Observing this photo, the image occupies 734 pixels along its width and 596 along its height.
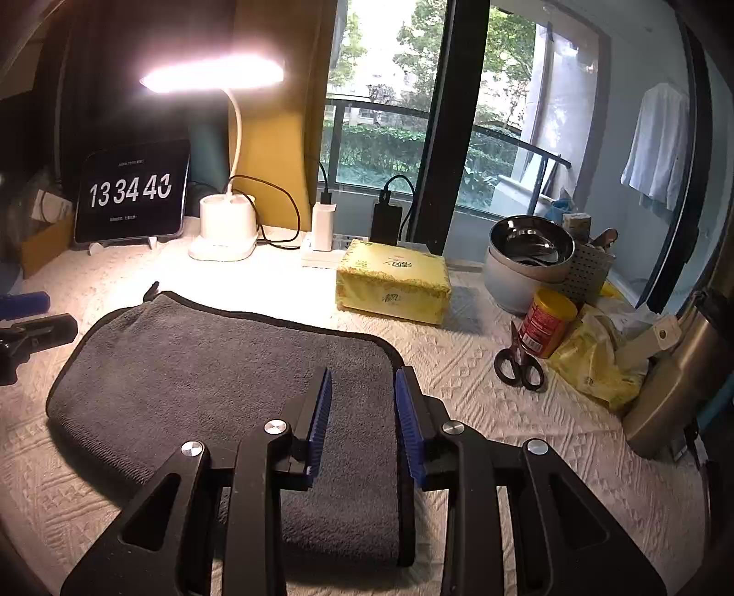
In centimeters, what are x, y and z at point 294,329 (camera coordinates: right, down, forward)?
(-6.4, 2.8, 26.0)

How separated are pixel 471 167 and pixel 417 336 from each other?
2334 mm

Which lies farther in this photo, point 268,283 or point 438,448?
point 268,283

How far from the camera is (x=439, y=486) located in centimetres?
6.6

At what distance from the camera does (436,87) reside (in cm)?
40.9

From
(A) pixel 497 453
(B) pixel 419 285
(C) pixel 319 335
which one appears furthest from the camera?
(B) pixel 419 285

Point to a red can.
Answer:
(548, 327)

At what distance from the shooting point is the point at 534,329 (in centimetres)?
27.0

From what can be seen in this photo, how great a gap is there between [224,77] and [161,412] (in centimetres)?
30.8

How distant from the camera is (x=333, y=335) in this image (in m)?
0.259

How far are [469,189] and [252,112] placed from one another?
2323 mm

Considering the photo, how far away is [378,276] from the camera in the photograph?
0.283 meters

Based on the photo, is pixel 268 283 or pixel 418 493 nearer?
pixel 418 493

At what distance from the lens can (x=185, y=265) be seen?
13.37 inches

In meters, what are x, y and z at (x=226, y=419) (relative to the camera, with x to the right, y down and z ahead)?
(-0.094, 0.083, 0.165)

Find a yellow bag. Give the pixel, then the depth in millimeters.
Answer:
(592, 358), 218 millimeters

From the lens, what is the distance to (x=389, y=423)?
185 mm

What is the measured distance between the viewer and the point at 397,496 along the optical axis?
13.4 centimetres

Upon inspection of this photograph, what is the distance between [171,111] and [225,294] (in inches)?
14.31

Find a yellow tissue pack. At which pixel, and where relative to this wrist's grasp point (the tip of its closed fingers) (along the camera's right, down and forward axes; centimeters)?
(394, 284), offset (3.0, -5.1, 15.4)
